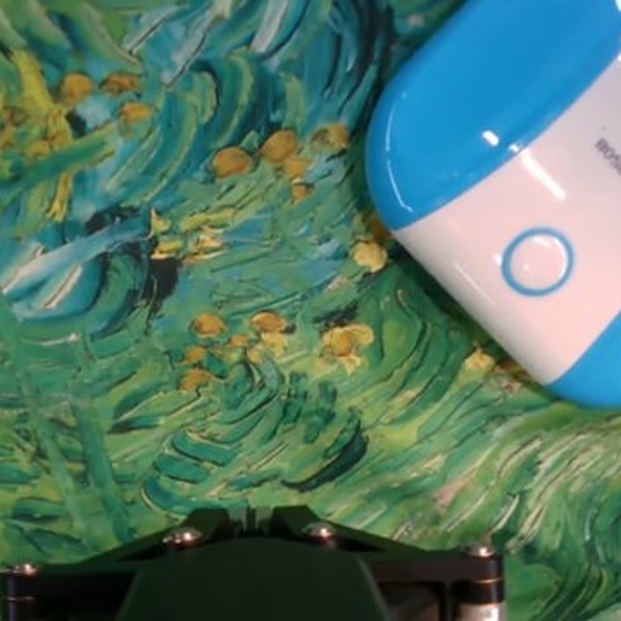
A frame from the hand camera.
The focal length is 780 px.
### Tell me if the button would slide into a 1 centimetre opening without touching the sides.
Nope.

### How far does the camera sit from the button?
30.3 centimetres.

